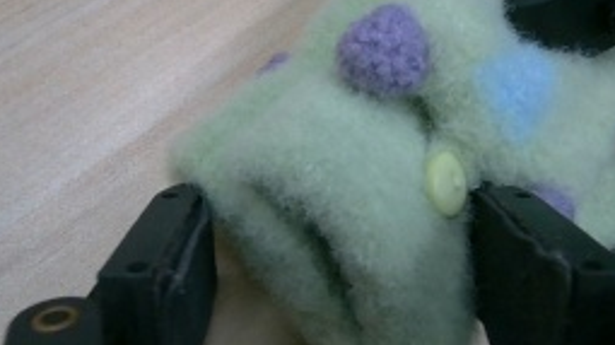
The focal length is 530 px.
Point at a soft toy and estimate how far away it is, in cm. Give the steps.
Pixel: (413, 107)
Opposite edges: (270, 293), (554, 51)
Apparent span = √((554 − 270)² + (293 − 51)²) = 373 px
Real span ≈ 7.3 cm
Depth = focal length × real span / apparent span = 530 × 7.3 / 373 = 10.4 cm
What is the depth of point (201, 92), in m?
0.124
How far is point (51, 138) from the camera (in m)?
0.107
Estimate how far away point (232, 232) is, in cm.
9.1
